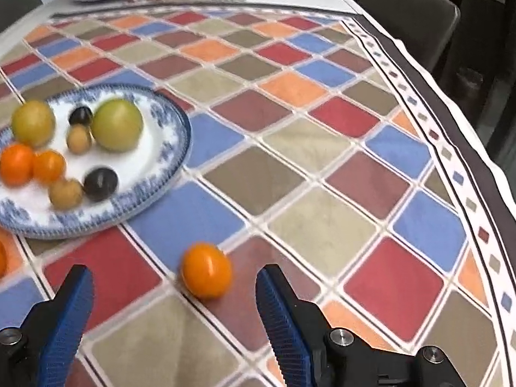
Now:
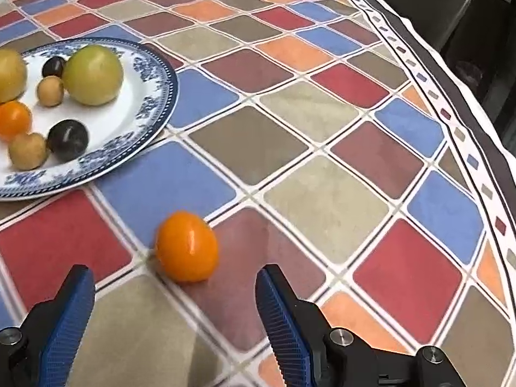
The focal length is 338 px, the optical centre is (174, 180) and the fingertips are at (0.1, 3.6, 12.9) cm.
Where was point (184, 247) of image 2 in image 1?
[204, 270]
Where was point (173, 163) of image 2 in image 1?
[191, 200]
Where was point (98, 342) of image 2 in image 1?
[136, 350]
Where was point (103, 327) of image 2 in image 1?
[140, 338]
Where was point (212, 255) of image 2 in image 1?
[226, 276]
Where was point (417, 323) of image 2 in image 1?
[402, 325]
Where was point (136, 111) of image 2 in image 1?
[157, 155]
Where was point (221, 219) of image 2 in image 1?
[233, 247]
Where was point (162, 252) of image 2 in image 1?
[186, 275]
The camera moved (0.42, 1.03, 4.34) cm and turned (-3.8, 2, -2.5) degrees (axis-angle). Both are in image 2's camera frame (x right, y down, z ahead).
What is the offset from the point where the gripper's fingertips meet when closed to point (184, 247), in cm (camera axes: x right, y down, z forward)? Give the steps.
Same point in image 1: (204, 270)
Lens distortion: small
With the camera's turn undone = (204, 270) rotated by (3.8, -2, 2.5) degrees = (188, 247)
Disparity in x = 188 − 184 = 4 px, too small to triangulate
Depth by eye ≈ 15.6 cm
Right of the camera = (x − centre x) × depth ÷ focal length = (184 − 174) × 15.6 ÷ 338 = 0.5 cm
Down from the camera = (y − centre y) × depth ÷ focal length = (247 − 180) × 15.6 ÷ 338 = 3.1 cm
From the fingertips = (right, down, depth) − fingertips = (0.5, 3.1, 15.6) − (0.1, 3.6, 12.9) = (0.4, -0.5, 2.7) cm
Between the fingers? no
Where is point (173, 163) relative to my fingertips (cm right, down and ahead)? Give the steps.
Same point in image 1: (191, 200)
Lens distortion: small
With the camera's turn undone = (191, 200) rotated by (3.8, -2, 2.5) degrees = (179, 178)
Disparity in y = 178 − 163 = 15 px
Pixels from centre = 178 − 180 = -2 px
Depth = (focal length × move down − pixels from centre × move ahead) ÷ disparity = (338 × 1.03 − (-2) × 4.34) ÷ 15 = (348.14 − (-8.68)) ÷ 15 = 356.82 ÷ 15 = 23.8 cm
Right of the camera = (x − centre x) × depth ÷ focal length = (173 − 174) × 23.8 ÷ 338 = -0.1 cm
Down from the camera = (y − centre y) × depth ÷ focal length = (163 − 180) × 23.8 ÷ 338 = -1.2 cm
From the fingertips = (right, down, depth) − fingertips = (-0.1, -1.2, 23.8) − (0.1, 3.6, 12.9) = (-0.2, -4.8, 10.9) cm
Between the fingers? no
